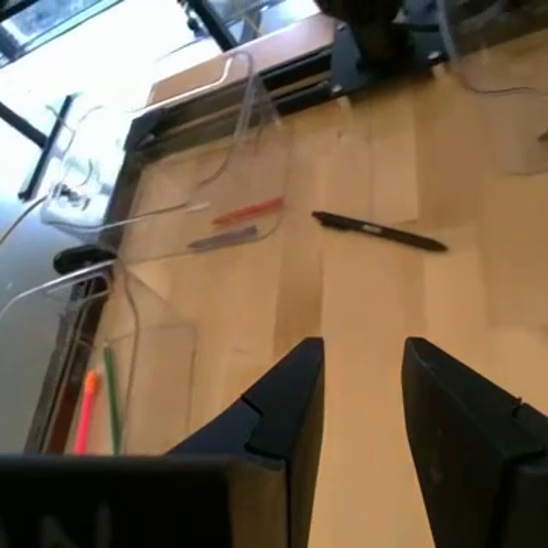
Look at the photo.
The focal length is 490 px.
Query: would 0.54 metres of forward travel leave the gripper short of the black pen at [335, 221]
Write 1 for yes and 0 for no.
Result: 0
